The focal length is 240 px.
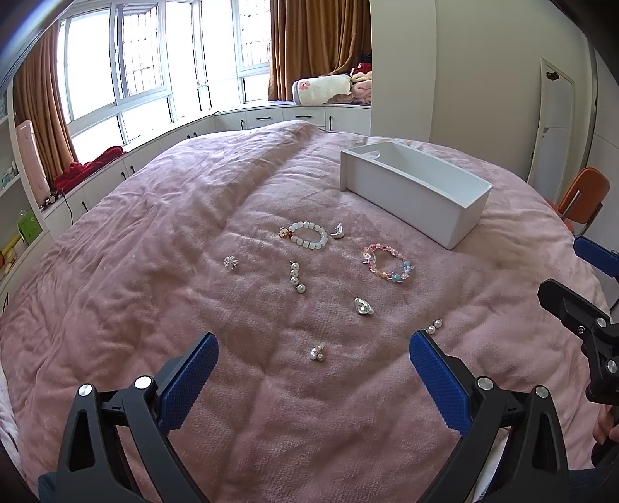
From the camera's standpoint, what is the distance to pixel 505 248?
1.184ft

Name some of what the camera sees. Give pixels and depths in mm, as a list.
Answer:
- bed [115,310]: 265 mm

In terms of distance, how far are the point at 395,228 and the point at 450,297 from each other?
16.6 centimetres

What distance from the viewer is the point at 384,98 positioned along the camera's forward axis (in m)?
1.124

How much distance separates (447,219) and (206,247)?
0.411 m

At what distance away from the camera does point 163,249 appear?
351mm

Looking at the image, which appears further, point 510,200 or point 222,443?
point 510,200

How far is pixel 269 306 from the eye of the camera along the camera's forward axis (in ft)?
1.000

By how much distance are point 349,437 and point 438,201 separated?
36.4 cm

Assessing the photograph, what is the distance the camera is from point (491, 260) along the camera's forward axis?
346 mm

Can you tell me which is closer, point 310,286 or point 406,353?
point 406,353

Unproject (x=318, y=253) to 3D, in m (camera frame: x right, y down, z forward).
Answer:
(0.011, -0.021, 0.378)

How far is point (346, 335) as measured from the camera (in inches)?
11.18

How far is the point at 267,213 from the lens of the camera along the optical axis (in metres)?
0.432

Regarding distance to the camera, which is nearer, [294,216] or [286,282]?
[286,282]

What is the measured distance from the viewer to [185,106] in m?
2.040

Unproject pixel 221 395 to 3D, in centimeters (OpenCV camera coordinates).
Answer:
(-10.0, 14.2, 22.2)

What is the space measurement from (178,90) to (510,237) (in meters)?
3.109
